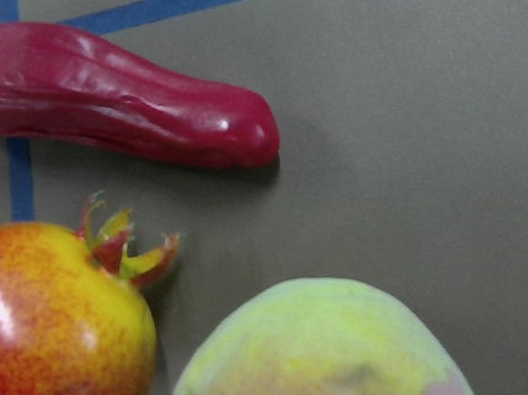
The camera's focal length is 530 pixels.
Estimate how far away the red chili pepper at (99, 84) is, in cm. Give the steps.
True size ≈ 3.7 cm
Opposite edges: (91, 145), (105, 40)
Size in the image = √((105 - 91)² + (145 - 40)²) = 106 px
Distance from the camera = focal length · true size / size in the image = 530 · 3.7 / 106 = 18.5 cm
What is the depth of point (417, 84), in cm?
18.5
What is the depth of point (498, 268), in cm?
17.2
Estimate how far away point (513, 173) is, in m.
0.17
